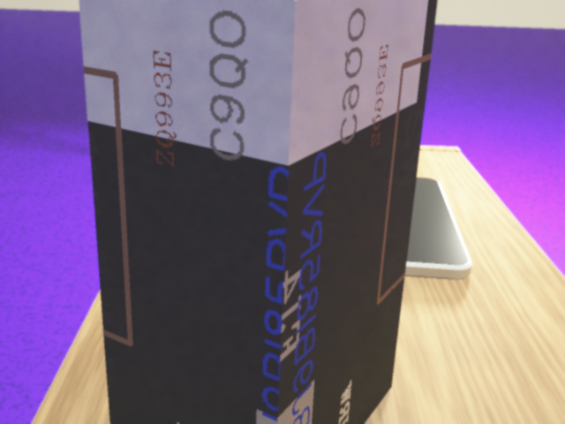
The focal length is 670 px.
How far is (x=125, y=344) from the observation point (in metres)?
0.20

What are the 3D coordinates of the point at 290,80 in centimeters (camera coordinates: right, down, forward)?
(0.2, -2.7, 14.0)

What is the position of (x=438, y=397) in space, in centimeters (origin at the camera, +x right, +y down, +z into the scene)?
(5.9, 7.1, 25.6)

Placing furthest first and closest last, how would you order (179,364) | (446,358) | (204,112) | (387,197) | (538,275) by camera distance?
(538,275), (446,358), (387,197), (179,364), (204,112)

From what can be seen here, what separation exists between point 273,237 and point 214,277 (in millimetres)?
23

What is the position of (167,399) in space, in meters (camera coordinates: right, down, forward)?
(-0.033, 0.054, 0.194)

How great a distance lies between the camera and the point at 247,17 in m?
0.14

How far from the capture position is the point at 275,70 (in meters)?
0.14

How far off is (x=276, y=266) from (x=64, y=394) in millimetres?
133

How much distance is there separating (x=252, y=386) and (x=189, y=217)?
4.7cm

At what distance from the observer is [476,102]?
8.182 ft

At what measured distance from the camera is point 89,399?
24.7 cm

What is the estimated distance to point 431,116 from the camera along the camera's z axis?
2.28m

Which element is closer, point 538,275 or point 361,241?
point 361,241

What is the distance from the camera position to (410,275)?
13.63 inches

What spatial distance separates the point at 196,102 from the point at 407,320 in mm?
187

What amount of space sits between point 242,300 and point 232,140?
41mm

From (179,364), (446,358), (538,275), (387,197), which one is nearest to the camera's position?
(179,364)

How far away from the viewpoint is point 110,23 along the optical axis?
161mm

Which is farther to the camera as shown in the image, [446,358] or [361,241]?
[446,358]

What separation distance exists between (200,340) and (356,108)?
2.88 inches

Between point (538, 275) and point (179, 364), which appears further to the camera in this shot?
point (538, 275)

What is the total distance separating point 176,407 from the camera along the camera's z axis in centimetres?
19.3
